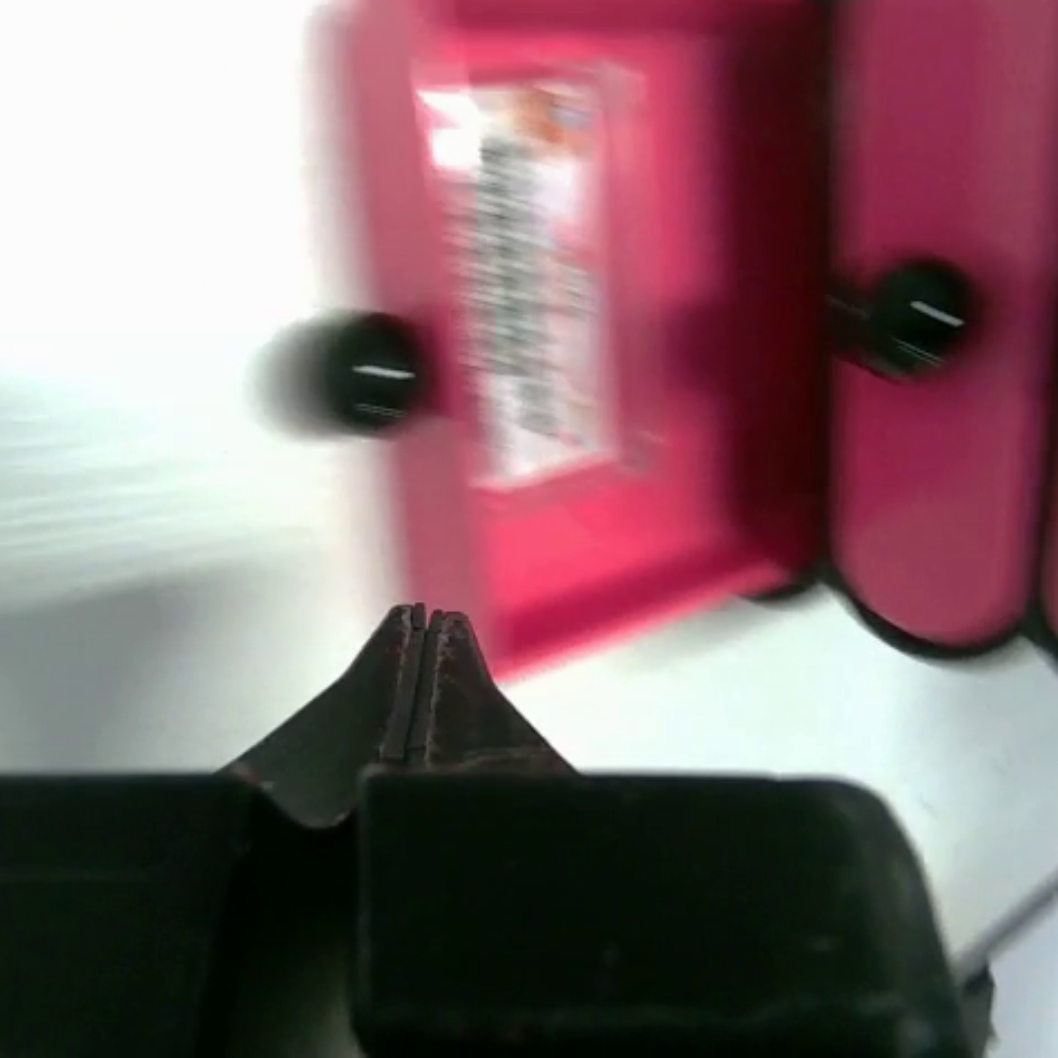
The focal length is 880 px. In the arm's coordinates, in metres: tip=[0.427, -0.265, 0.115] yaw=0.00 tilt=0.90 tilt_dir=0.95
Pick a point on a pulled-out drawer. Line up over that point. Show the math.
Pulled-out drawer: pixel (659, 572)
Going straight down, the gripper lands at: (226, 538)
Offset right in the image ≈ 0.131 m
Offset up in the image ≈ -0.023 m
Image right, in the arm's axes = (cos(yaw), sin(yaw)) = (cos(0.00), sin(0.00)) = (1.000, 0.000)
Image up, in the arm's axes = (-sin(yaw), cos(yaw)) = (0.000, 1.000)
Move = offset right × image right + offset up × image up = 0.131 × (1.000, 0.000) + (-0.023) × (0.000, 1.000) = (0.131, -0.023) m
Goal = tip + move = (0.427, -0.265) + (0.131, -0.023) = (0.558, -0.288) m
Distance to move = √(0.131² + (-0.023)²) = 0.133 m
Lined up before moving (within 0.02 m)? 0.133 ≥ 0.02, so no
